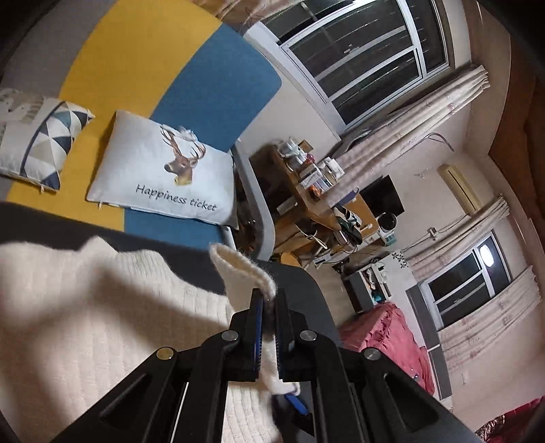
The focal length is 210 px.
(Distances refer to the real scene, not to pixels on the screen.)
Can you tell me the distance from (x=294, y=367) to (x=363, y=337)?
1283 mm

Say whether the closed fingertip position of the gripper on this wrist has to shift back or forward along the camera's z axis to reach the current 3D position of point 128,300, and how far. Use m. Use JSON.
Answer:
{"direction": "forward", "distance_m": 0.093}

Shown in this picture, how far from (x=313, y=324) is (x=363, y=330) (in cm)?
97.5

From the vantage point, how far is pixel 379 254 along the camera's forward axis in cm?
270.1

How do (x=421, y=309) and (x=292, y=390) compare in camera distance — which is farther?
(x=421, y=309)

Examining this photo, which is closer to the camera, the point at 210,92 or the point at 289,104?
the point at 210,92

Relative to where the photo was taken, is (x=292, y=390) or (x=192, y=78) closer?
(x=292, y=390)

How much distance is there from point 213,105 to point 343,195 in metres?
1.228

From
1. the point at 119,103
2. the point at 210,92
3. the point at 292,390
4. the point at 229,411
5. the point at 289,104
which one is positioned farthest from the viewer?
the point at 289,104

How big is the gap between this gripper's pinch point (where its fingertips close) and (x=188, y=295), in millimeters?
220

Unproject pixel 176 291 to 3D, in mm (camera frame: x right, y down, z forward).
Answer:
(-138, 82, 290)

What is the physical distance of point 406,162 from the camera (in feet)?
6.402

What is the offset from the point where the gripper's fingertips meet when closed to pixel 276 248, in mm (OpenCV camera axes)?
(51, 29, 1161)

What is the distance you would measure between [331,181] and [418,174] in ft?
6.618

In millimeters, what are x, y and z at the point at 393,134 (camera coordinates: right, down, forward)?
(925, -762, 1199)

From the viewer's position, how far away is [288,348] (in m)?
0.073

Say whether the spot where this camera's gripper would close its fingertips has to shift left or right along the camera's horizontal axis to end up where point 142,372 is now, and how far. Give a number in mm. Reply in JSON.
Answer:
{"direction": "left", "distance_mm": 43}

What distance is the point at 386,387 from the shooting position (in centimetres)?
4.7

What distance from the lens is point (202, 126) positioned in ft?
2.280

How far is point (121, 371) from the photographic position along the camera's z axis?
16.4 centimetres

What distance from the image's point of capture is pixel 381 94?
3.931ft

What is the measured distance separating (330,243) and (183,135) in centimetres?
146.9

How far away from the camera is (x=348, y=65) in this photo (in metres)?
0.925

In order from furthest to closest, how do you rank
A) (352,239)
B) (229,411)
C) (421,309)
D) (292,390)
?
(421,309) → (352,239) → (292,390) → (229,411)

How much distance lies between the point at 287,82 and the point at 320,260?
4.566ft

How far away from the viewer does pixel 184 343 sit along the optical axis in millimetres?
257

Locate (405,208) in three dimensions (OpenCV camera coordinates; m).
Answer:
(1.942, -0.412, 2.484)
